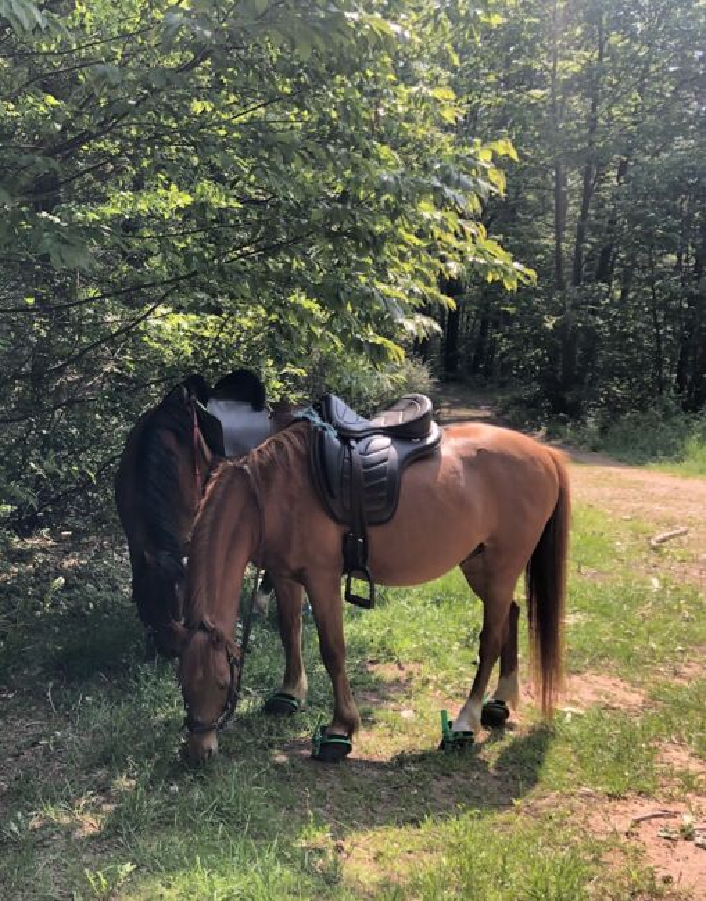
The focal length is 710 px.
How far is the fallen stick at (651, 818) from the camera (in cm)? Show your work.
Edge pixels: (629, 823), (679, 813)
Physical size ≈ 20.1 cm
Apparent size = √((679 - 629)² + (823 - 813)²) = 51 px
Depth = focal length × physical size / apparent size = 710 × 20.1 / 51 = 279.8 cm
